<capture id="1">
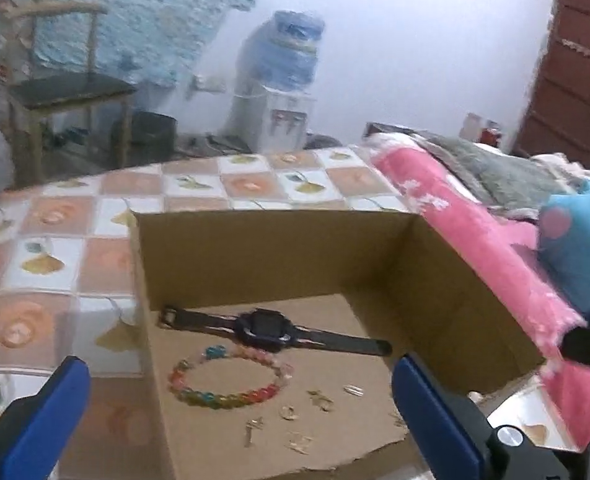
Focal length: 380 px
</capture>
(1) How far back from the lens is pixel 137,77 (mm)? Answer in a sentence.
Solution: I'd estimate 1605 mm.
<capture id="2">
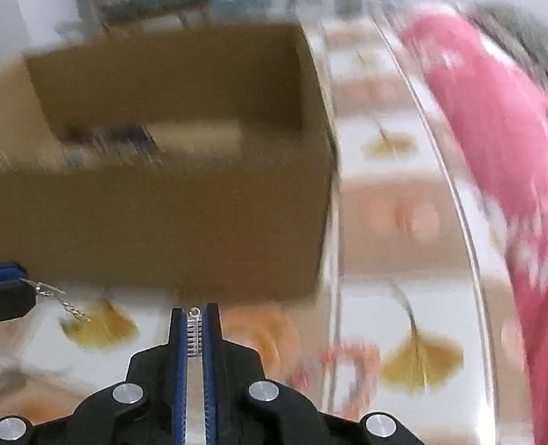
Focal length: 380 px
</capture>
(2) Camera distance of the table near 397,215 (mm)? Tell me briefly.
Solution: About 289 mm from the camera.
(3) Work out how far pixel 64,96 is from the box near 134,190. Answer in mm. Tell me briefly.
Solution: Straight line: 286 mm.
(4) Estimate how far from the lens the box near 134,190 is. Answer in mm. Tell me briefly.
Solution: Roughly 179 mm.
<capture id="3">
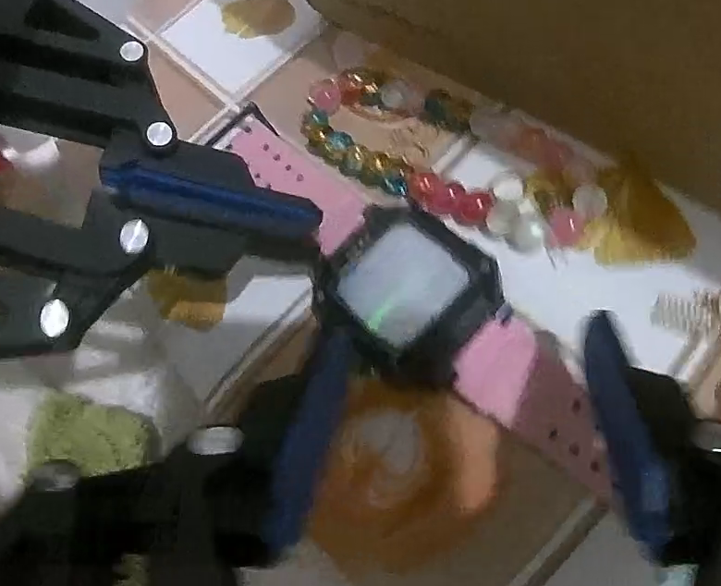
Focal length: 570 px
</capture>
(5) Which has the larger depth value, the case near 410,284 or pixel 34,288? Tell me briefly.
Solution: Probably the case near 410,284.
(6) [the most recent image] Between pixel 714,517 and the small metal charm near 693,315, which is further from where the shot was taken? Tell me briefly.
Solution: Probably the small metal charm near 693,315.
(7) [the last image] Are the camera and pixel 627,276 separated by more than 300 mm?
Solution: no
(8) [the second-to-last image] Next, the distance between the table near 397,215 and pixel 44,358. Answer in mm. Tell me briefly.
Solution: Around 275 mm, point to point.
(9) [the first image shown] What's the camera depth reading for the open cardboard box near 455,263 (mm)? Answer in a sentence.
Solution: That's 349 mm.
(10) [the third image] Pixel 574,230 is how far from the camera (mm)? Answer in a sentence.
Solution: The camera is 152 mm from pixel 574,230.
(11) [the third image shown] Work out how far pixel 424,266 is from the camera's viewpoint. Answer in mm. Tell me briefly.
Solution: Close to 150 mm.
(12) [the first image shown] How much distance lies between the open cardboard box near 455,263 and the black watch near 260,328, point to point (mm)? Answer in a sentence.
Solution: It comes to 198 mm.
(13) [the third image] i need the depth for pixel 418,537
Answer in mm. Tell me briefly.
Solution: About 136 mm.
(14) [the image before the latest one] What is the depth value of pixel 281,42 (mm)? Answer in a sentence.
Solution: I'd say 340 mm.
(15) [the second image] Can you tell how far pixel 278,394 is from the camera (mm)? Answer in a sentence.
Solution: That's 78 mm.
